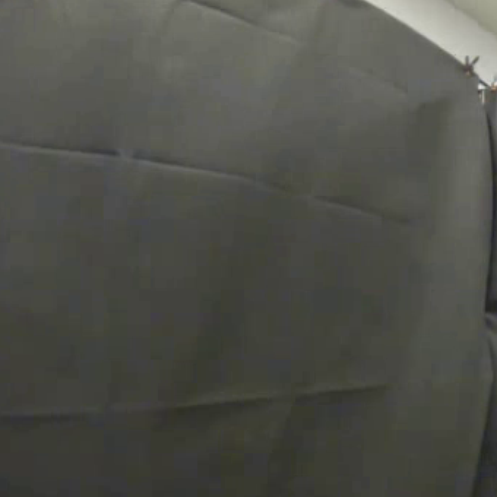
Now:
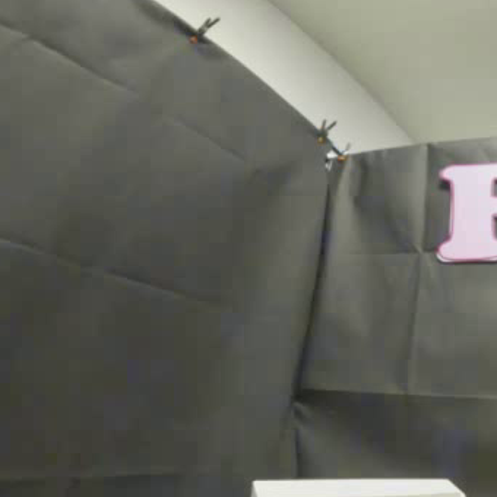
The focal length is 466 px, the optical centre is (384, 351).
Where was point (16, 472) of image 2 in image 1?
[241, 392]
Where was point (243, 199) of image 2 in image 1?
[418, 127]
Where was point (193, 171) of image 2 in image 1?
[369, 104]
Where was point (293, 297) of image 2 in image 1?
[476, 217]
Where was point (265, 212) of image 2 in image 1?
[439, 139]
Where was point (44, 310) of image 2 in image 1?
[259, 237]
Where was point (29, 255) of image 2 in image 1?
[237, 187]
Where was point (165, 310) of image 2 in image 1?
[369, 232]
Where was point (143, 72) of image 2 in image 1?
[298, 18]
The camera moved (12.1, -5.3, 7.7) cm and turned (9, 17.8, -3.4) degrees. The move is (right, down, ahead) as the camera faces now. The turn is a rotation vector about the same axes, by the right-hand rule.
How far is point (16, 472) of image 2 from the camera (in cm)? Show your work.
Match in image 1: (241, 392)
Lens distortion: too large to triangulate
Depth ≈ 55.2 cm
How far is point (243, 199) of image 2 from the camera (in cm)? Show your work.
Match in image 1: (418, 127)
Lens distortion: too large to triangulate
Depth ≈ 104.8 cm
